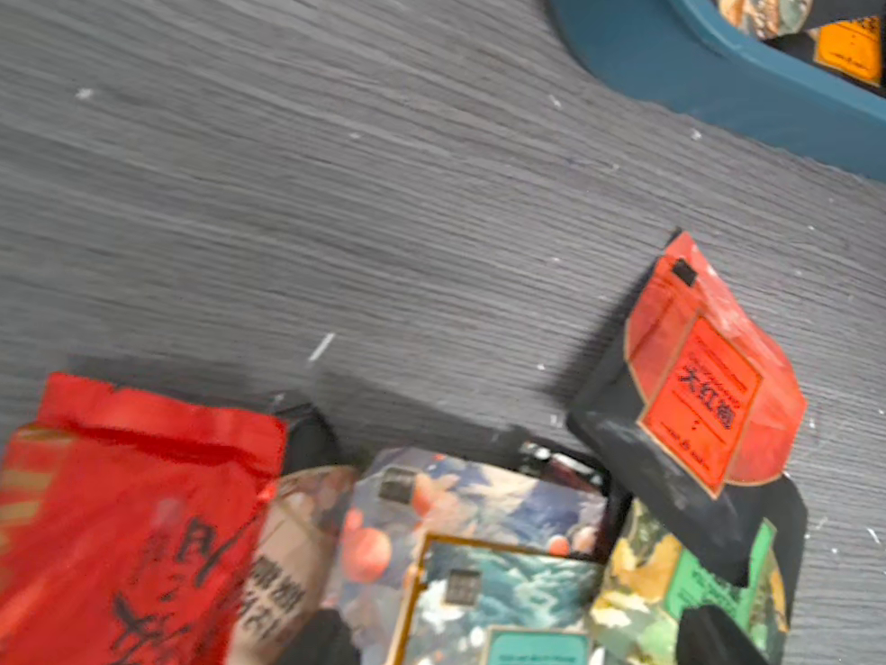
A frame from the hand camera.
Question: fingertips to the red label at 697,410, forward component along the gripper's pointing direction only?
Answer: 4 inches

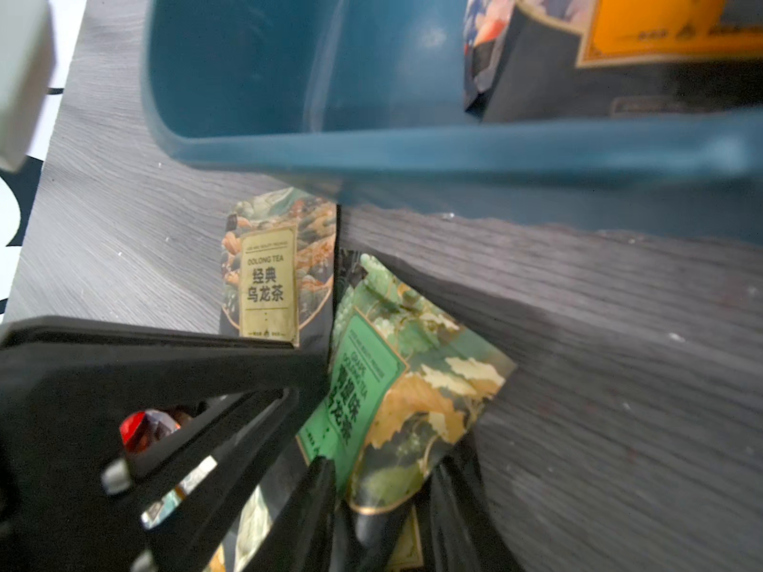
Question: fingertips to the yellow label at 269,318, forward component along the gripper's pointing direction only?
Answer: 2 inches

